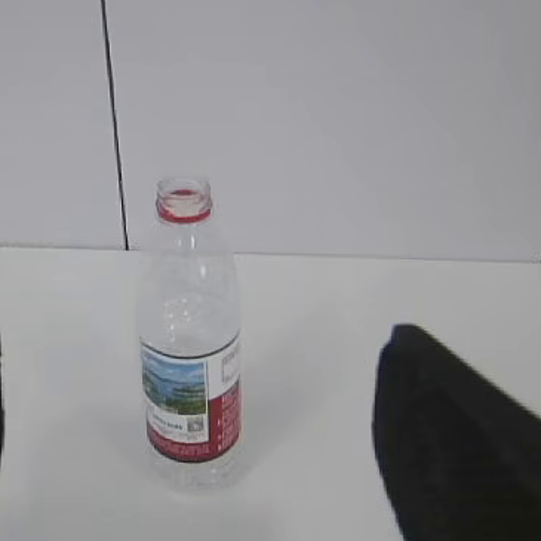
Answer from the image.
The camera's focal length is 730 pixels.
To grasp the bottle, what opening width is needed? -> 5.8 cm
Looking at this photo, what's the depth of the bottle? -> 40.5 cm
